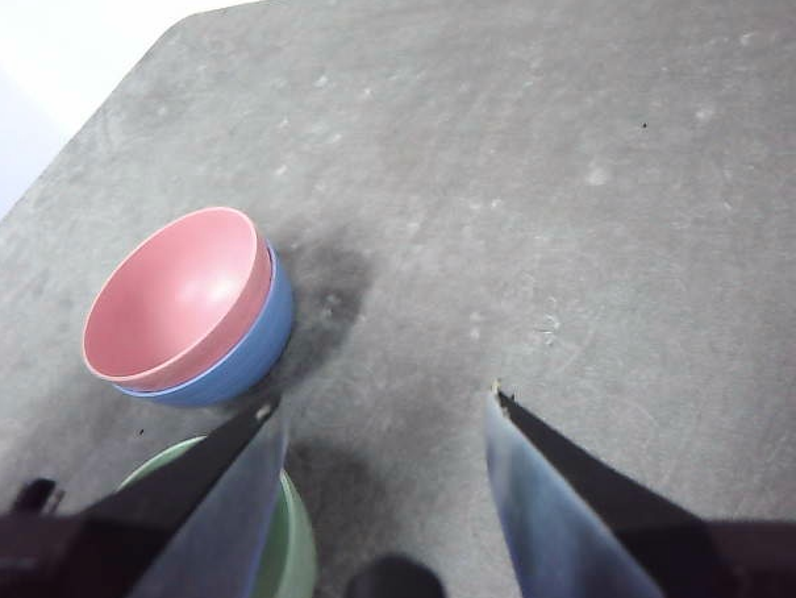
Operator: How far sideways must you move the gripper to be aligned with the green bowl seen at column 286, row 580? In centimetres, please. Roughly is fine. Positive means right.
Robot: -5
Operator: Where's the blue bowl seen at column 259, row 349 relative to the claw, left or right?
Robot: left
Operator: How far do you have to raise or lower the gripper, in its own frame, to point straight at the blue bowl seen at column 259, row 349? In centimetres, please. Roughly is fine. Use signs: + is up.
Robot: -11
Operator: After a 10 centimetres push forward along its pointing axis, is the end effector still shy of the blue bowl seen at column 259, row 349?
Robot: Yes.
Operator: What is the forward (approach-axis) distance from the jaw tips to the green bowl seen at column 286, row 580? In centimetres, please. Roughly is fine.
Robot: 12
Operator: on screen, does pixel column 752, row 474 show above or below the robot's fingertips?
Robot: Below.
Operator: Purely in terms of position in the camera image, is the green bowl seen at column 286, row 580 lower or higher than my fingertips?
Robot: Lower.
